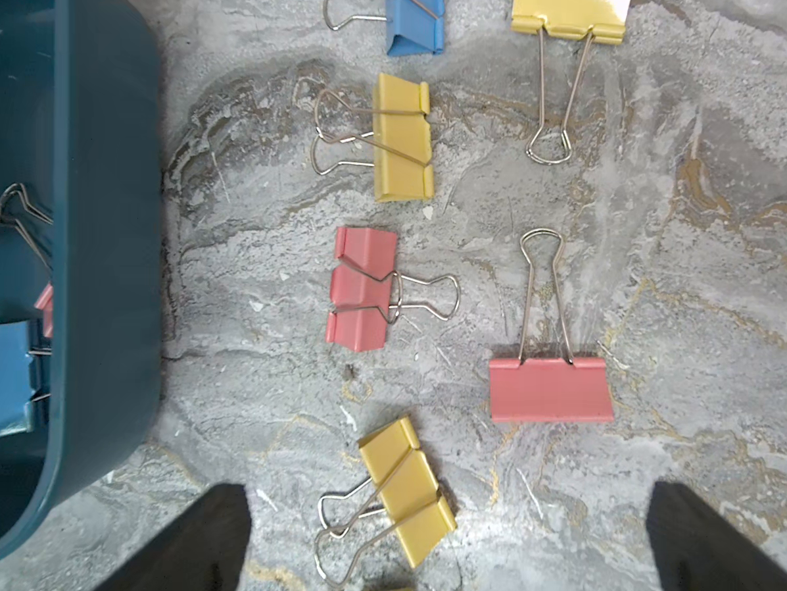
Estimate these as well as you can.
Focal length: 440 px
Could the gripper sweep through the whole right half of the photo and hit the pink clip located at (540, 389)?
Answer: yes
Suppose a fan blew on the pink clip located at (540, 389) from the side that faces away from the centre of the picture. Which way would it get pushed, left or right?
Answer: left
